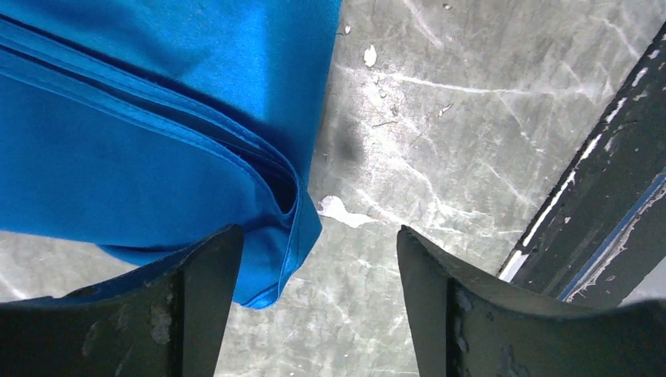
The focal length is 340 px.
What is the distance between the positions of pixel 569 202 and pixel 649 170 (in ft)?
0.157

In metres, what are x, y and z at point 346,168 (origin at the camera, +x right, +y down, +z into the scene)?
(0.008, -0.011, 0.177)

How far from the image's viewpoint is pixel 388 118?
166 mm

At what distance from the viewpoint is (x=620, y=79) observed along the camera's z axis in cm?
17.2

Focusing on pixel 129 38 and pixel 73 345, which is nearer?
pixel 73 345

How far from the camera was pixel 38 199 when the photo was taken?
0.150 meters

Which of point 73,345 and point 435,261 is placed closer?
point 73,345

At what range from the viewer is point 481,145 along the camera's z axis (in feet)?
0.593

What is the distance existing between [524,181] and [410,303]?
12.0cm

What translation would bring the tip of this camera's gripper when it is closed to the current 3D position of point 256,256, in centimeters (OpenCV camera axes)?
(-3.1, 1.5, 1.7)

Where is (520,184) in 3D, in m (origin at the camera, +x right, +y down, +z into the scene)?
(0.111, -0.003, 0.198)

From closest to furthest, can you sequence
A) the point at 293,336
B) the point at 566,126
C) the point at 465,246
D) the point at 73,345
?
the point at 73,345 < the point at 566,126 < the point at 465,246 < the point at 293,336

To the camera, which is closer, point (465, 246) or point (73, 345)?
point (73, 345)

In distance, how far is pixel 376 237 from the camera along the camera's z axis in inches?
7.98

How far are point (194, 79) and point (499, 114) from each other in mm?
147

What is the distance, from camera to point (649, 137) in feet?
0.626

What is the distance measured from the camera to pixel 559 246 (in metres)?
0.227

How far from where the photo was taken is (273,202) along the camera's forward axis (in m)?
0.165

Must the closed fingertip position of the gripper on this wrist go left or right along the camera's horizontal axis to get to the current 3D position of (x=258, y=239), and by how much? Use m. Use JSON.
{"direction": "left", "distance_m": 0.030}

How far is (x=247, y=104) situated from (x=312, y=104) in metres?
0.029

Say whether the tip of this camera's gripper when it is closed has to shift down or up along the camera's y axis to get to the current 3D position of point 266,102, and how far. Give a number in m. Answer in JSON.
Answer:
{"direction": "up", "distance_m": 0.056}

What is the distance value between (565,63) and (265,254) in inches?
6.85

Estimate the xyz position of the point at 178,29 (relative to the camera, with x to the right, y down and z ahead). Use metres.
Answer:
(-0.059, -0.062, 0.130)

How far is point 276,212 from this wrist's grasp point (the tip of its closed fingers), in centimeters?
2.9

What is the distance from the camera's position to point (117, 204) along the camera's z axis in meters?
0.158

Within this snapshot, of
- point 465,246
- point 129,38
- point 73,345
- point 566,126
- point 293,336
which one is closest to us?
point 73,345

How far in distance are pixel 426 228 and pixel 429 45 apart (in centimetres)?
10.3
